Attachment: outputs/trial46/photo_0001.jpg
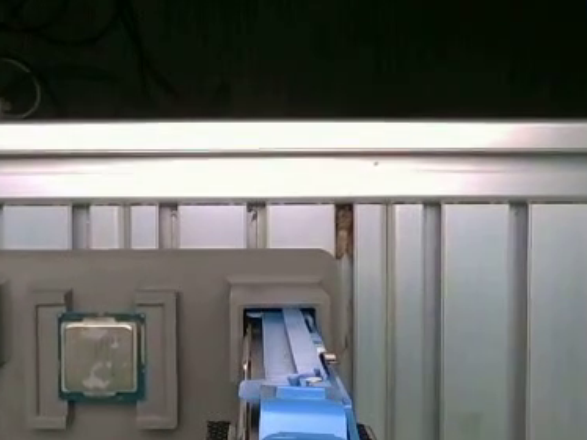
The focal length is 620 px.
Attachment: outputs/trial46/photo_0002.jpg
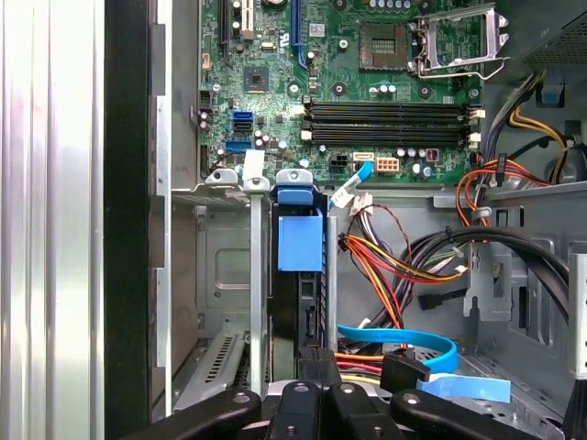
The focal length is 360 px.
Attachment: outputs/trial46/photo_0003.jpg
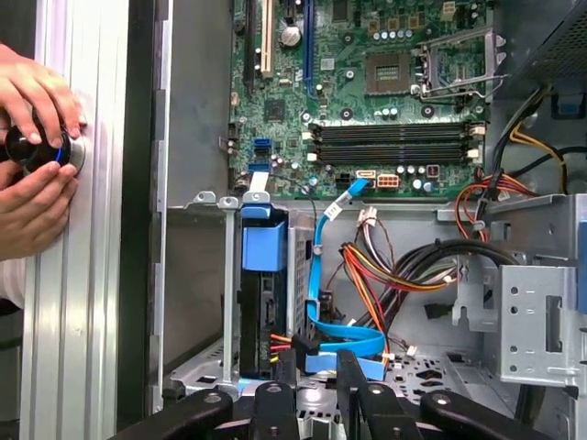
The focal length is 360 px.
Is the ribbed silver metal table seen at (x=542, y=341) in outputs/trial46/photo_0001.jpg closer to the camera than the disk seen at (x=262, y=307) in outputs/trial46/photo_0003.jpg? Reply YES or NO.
NO
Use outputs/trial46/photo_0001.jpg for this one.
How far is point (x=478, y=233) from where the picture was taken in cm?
28.9 cm
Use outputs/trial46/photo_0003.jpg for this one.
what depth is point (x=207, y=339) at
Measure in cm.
33.3 cm
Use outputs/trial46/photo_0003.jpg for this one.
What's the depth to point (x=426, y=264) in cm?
31.3 cm
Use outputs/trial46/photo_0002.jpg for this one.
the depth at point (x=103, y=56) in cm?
15.7 cm
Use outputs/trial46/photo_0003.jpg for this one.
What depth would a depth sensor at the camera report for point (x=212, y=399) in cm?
10.3 cm
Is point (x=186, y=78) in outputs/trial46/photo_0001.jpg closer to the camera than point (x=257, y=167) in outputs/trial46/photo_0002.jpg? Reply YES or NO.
NO
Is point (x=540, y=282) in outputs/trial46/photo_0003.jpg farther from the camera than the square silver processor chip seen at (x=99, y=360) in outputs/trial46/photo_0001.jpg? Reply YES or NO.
NO
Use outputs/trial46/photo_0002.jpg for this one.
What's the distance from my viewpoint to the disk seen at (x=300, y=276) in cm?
18.1 cm
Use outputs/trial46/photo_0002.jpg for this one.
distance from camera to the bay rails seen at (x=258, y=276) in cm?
17.9 cm
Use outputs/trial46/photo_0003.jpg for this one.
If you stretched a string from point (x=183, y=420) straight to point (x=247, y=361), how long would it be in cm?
14.1 cm
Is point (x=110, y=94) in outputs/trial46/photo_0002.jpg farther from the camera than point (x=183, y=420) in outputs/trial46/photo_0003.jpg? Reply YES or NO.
YES
